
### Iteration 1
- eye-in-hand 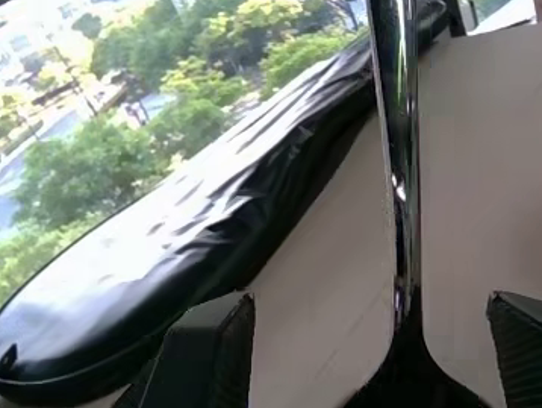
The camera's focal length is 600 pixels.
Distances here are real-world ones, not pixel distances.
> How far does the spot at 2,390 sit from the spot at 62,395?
0.048 m
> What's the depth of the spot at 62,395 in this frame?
0.366 m
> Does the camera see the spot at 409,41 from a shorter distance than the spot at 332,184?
yes

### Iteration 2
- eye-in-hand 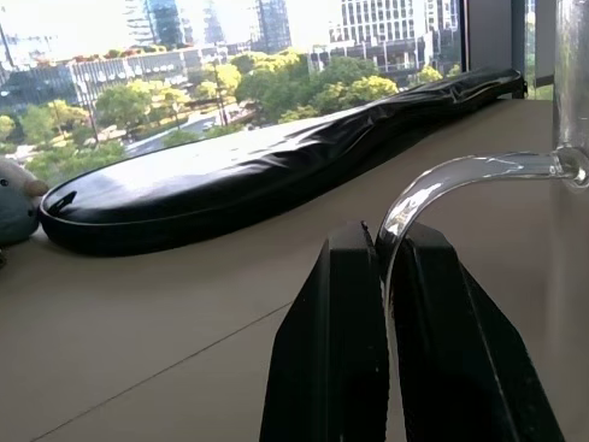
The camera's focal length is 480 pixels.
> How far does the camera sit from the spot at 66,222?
0.333 m
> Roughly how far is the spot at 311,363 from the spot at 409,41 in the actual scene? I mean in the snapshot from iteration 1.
0.233 m
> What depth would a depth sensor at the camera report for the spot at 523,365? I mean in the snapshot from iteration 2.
0.062 m
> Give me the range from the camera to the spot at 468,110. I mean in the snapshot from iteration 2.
0.527 m
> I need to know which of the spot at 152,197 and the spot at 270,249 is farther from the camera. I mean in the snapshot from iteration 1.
the spot at 152,197
